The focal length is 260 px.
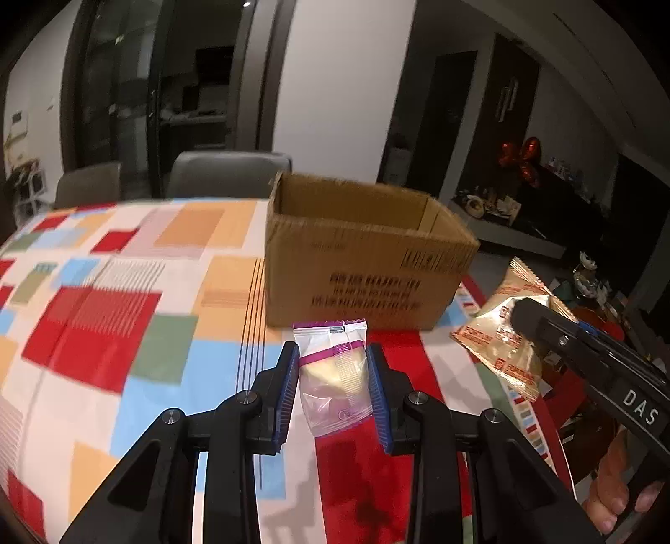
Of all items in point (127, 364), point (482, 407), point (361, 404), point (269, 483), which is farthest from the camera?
point (482, 407)

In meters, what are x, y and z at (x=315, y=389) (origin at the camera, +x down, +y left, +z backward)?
(0.051, 0.008, -0.117)

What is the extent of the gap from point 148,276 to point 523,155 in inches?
120.59

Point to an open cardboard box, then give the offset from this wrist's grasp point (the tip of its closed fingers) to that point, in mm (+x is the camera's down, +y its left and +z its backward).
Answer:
(364, 268), offset (-51, -34, -131)

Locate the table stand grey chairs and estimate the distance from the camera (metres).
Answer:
[228,174], 0.628 metres

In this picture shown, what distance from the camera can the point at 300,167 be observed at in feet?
4.215

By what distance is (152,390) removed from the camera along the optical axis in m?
0.213

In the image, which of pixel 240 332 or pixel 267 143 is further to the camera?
pixel 267 143

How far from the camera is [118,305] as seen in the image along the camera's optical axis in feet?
0.932

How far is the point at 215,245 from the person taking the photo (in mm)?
435

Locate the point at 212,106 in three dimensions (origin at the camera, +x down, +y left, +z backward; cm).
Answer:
(-244.4, 163.7, -262.8)

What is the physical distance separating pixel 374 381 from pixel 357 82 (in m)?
1.396

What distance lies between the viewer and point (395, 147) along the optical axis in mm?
3112

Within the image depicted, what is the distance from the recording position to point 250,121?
1181 millimetres

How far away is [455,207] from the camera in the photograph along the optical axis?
221.0 centimetres

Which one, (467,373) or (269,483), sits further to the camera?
(467,373)

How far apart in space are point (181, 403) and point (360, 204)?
346 millimetres

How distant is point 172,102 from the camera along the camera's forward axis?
2.447 meters

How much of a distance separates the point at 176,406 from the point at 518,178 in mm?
3068
